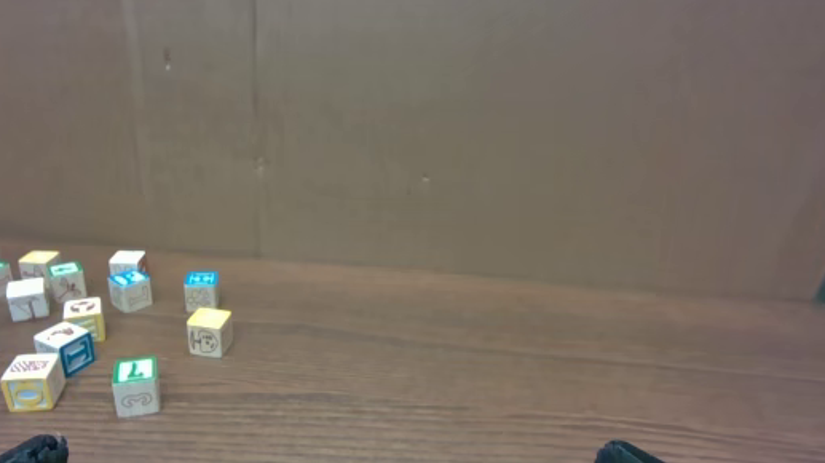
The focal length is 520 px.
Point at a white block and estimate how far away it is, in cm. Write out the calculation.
Pixel: (131, 283)
Endpoints: (128, 270), (132, 311)
Size in the image = sqrt((132 - 128)**2 + (311 - 270)**2) = 41 px
Physical size ~ 4.1 cm
Distance from the camera = focal length * physical size / size in the image = 520 * 4.1 / 41 = 52.0 cm
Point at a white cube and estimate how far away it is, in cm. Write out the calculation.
Pixel: (24, 291)
Endpoints: (23, 279), (31, 318)
Size in the image = sqrt((31 - 23)**2 + (318 - 279)**2) = 40 px
Physical size ~ 3.8 cm
Distance from the camera = focal length * physical size / size in the image = 520 * 3.8 / 40 = 49.4 cm
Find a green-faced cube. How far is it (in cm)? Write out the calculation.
Pixel: (134, 379)
Endpoints: (132, 357), (138, 415)
Size in the image = sqrt((138 - 132)**2 + (415 - 357)**2) = 58 px
Physical size ~ 4.2 cm
Distance from the camera = focal length * physical size / size in the image = 520 * 4.2 / 58 = 37.7 cm
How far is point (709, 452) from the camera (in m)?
0.368
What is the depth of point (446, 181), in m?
0.586
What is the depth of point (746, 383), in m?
0.449
